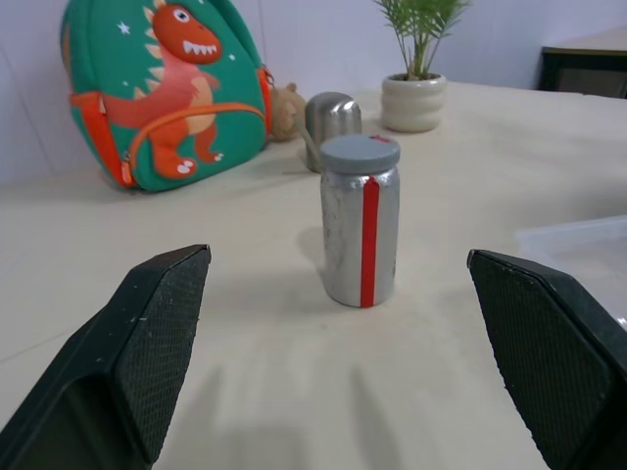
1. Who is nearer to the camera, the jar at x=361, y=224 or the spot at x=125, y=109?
The jar at x=361, y=224.
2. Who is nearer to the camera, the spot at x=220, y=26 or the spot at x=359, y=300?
The spot at x=359, y=300.
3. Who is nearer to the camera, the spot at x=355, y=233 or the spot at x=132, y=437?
The spot at x=132, y=437.
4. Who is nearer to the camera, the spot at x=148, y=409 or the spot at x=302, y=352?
The spot at x=148, y=409.
